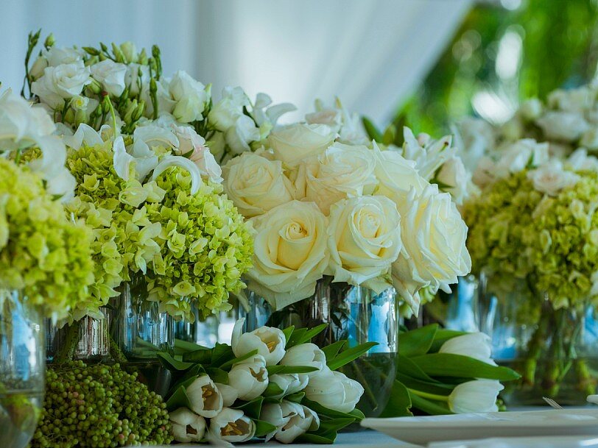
Any idea how wide the flower arrangement centerpiece at column 342, row 239 is? Tell me briefly.
Best guess: 0.217 m.

Measure longest side of the glass vase at column 348, row 327. Answer in a sentence.
It comes to about 0.123 m.

ok so the green hydrangea at column 578, row 242 and the flower arrangement centerpiece at column 342, row 239, which one is further away from the camera in this shot
Answer in a sentence.
That would be the green hydrangea.

